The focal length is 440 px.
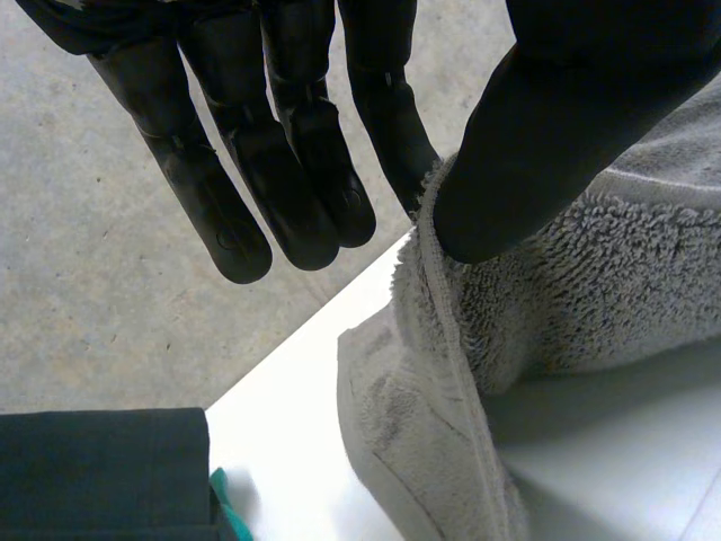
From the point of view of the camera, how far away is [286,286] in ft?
2.129

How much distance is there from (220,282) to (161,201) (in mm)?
131

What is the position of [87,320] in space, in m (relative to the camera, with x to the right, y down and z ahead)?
(-0.342, 0.058, 0.547)

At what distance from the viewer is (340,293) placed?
0.666 m

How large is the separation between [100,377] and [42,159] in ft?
0.902

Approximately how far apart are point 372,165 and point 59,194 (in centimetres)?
42.8

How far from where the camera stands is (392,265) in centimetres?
61.5

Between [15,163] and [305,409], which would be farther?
[15,163]

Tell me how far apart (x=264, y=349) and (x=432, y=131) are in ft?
1.476

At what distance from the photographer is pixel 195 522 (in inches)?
9.51

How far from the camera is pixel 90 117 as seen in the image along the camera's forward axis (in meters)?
0.547

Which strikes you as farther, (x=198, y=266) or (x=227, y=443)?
(x=198, y=266)

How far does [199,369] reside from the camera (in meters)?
0.601

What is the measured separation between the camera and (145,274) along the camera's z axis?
573 millimetres

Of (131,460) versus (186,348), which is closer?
(131,460)

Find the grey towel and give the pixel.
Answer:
[586, 283]

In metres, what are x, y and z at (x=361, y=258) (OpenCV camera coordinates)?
(-0.001, -0.025, 0.696)

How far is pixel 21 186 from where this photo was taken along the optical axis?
1.703 feet
